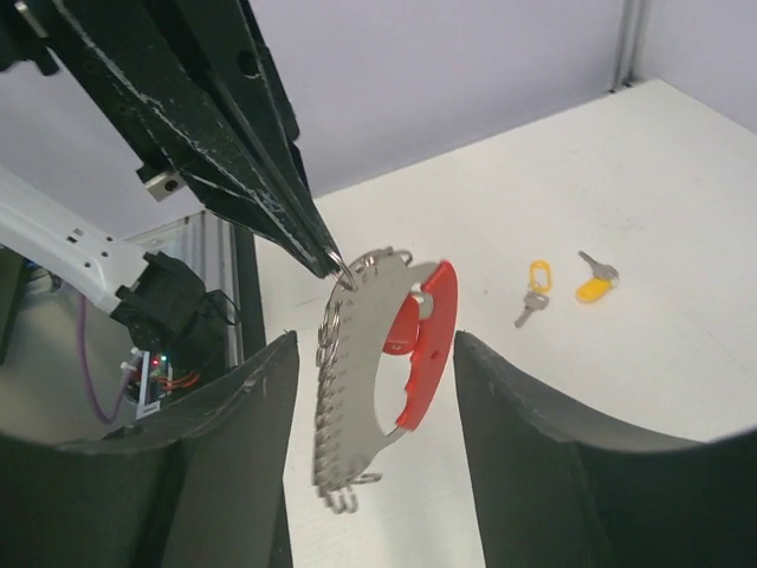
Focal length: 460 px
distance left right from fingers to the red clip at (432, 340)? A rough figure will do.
3 centimetres to the right
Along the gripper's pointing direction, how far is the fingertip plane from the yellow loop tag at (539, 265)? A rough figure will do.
29 centimetres
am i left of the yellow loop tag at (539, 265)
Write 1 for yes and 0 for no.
1
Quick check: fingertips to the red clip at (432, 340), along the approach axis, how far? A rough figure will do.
4 centimetres
